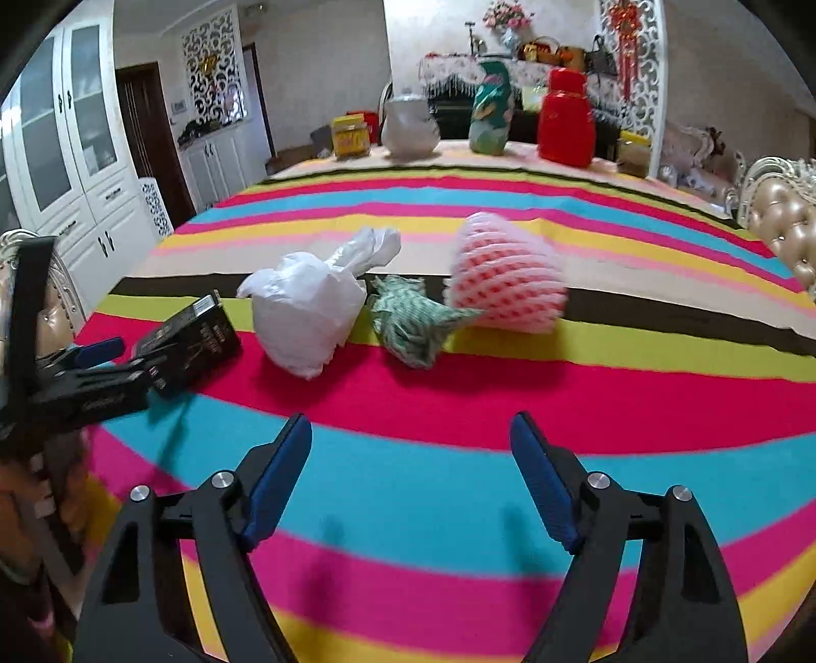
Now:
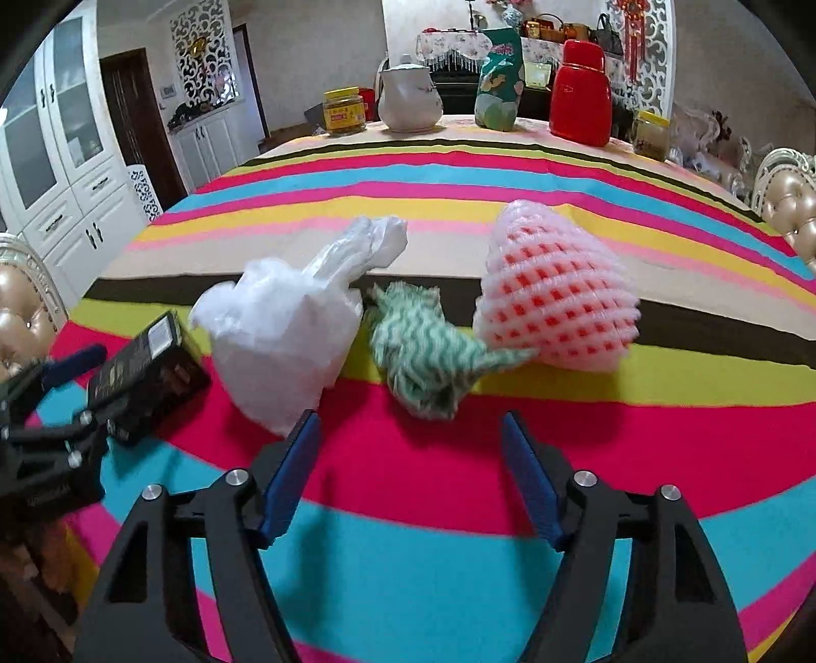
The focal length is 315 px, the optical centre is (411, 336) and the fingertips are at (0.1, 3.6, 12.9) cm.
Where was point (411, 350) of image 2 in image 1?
[400, 313]
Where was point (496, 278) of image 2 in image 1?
[455, 262]
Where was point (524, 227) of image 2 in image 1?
[477, 228]
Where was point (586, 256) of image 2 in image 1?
[522, 246]
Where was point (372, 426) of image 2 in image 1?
[371, 373]
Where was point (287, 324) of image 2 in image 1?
[316, 292]
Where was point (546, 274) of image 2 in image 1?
[490, 258]
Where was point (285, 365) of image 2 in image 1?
[313, 321]
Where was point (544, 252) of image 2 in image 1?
[489, 244]
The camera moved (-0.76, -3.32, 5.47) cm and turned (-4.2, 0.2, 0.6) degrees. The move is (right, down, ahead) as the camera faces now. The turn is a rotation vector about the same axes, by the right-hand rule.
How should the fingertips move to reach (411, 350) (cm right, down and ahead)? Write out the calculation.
In image 1: (400, 313)
Lens distortion: small
Without the rotation = (400, 313) rotated by (4.2, -0.2, -0.6) degrees = (398, 290)
Shift in y = 290 - 350 = -60 px
Pixels from centre = 290 - 336 = -46 px
Depth = (focal length * move down - pixels from centre * move ahead) / shift = (315 * (-3.32) - (-46) * 5.47) / (-60) = (-1045.8 - (-251.62)) / (-60) = -794.18 / (-60) = 13.2 cm
Right of the camera = (x - centre x) * depth / focal length = (411 - 411) * 13.2 / 315 = 0.0 cm
Down from the camera = (y - centre y) * depth / focal length = (350 - 336) * 13.2 / 315 = 0.6 cm
Offset = (right, down, depth) - fingertips = (0.0, 0.6, 13.2) - (0.1, 3.6, 12.9) = (-0.1, -3.0, 0.3) cm
Would closing now pinch that exact spot? no
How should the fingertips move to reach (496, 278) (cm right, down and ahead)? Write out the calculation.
In image 1: (455, 262)
Lens distortion: small
Without the rotation = (455, 262) rotated by (4.2, -0.2, -0.6) degrees = (454, 237)
Shift in x = 454 - 496 = -42 px
Pixels from centre = 454 - 411 = 43 px
Depth = (focal length * move right - pixels from centre * move ahead) / shift = (315 * (-0.76) - 43 * 5.47) / (-42) = (-239.4 - 235.21) / (-42) = -474.61 / (-42) = 11.3 cm
Right of the camera: about 3.2 cm
Down from the camera: about -2.2 cm
Offset = (right, down, depth) - fingertips = (3.2, -2.2, 11.3) - (0.1, 3.6, 12.9) = (3.1, -5.8, -1.6) cm
Would closing now pinch that exact spot? no
